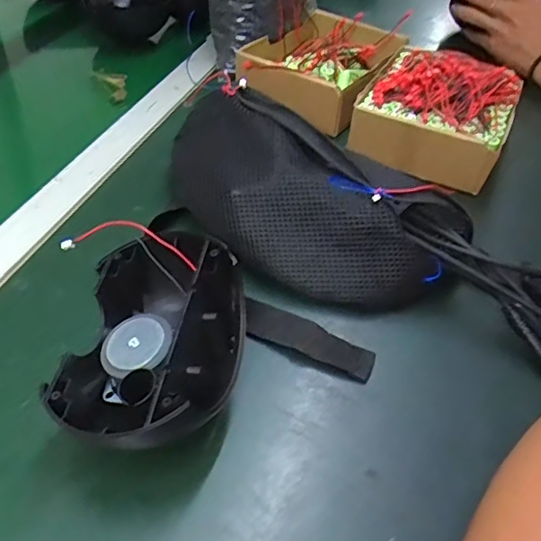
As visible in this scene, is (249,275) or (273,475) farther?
(249,275)

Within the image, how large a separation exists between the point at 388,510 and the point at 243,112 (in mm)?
322

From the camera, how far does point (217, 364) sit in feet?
1.124

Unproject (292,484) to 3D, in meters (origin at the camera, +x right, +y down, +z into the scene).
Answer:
(0.013, 0.124, 0.328)

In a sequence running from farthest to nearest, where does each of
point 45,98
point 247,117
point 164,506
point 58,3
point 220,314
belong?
1. point 45,98
2. point 58,3
3. point 247,117
4. point 220,314
5. point 164,506

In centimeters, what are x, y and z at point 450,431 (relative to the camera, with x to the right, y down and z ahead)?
(11.9, 10.6, 37.3)

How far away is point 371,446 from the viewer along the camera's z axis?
0.353 meters

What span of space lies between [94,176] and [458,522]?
0.402 meters

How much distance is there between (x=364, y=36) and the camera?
632 mm

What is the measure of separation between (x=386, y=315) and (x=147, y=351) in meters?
0.182

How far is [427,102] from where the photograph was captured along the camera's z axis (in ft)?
1.724

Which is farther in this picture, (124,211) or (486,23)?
(486,23)

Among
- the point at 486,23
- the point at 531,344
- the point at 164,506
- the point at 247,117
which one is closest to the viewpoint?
the point at 164,506

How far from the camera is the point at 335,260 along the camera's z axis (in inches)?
16.57

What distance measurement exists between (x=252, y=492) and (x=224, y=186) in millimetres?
225

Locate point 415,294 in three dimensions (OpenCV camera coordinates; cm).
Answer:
(10.7, 1.8, 41.8)

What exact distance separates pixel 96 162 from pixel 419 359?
0.341 meters

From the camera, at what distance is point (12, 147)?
1022 mm

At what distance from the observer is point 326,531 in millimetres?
312

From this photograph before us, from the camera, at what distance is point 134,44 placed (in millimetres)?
765

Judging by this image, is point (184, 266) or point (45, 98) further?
point (45, 98)

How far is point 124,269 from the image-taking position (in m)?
0.360

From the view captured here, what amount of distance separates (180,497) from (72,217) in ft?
0.852
